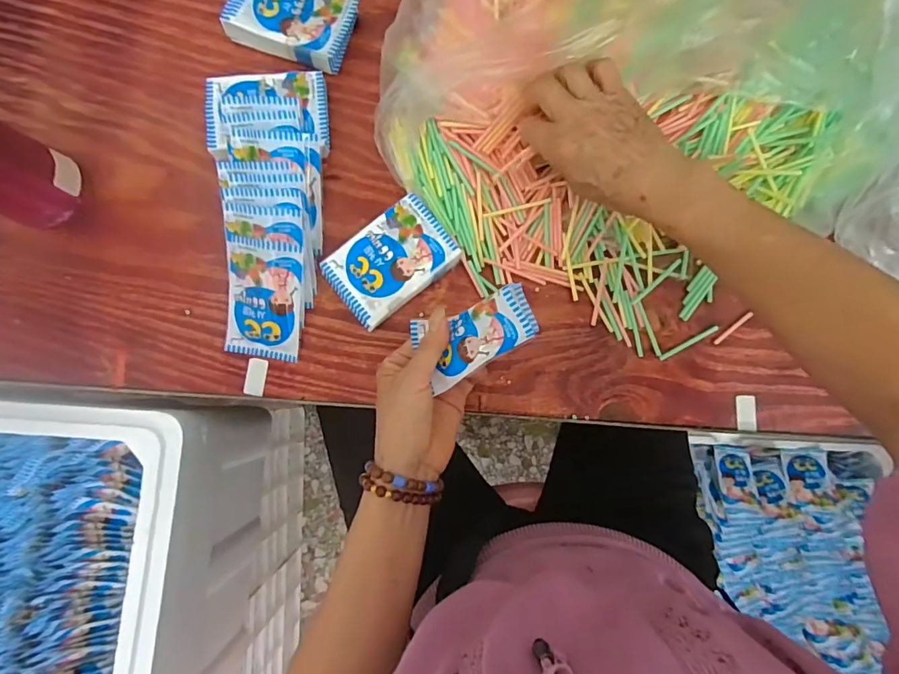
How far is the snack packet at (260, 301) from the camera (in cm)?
42.1
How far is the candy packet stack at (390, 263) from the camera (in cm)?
43.3
